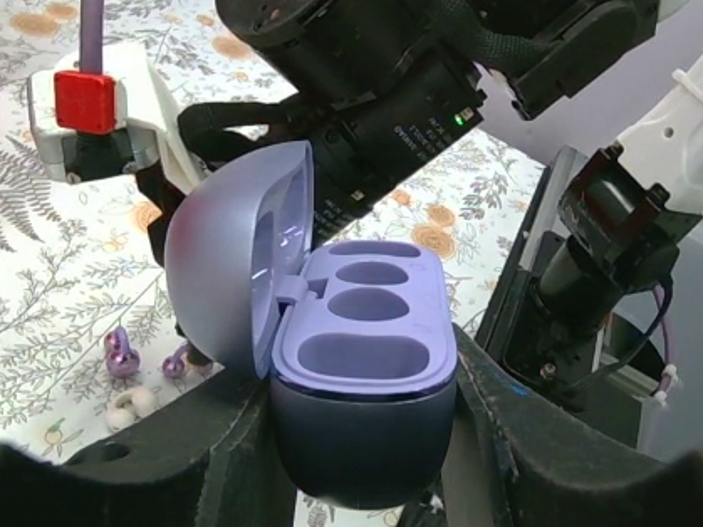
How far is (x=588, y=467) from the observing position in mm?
68

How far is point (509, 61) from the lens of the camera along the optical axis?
246 mm

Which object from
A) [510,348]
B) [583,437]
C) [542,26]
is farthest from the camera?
[510,348]

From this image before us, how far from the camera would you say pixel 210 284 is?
0.299 ft

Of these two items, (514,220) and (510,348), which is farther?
(514,220)

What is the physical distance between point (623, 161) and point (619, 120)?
31.8 centimetres

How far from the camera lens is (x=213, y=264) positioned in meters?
0.091

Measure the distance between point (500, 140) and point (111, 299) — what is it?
1.739ft

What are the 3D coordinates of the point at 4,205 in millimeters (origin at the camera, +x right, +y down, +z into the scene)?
(-226, -38, 434)

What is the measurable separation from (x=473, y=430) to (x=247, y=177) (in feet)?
0.169

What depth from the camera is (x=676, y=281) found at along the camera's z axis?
0.652 metres

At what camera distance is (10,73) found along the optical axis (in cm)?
53.3

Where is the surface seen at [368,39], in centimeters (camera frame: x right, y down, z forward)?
(0.6, -7.6, 22.3)

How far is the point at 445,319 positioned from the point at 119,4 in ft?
2.206

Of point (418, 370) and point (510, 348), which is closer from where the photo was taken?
point (418, 370)

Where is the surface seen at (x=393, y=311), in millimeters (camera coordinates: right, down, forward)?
(7, 8, 108)

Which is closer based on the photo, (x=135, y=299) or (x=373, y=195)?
(x=373, y=195)

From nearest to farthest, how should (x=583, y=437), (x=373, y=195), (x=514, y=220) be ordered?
(x=583, y=437)
(x=373, y=195)
(x=514, y=220)

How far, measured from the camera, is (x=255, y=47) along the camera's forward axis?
0.719 feet

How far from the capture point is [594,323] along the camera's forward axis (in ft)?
1.680

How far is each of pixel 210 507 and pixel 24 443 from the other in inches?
12.26

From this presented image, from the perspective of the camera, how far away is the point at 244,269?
0.299ft

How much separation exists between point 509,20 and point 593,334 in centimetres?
33.7
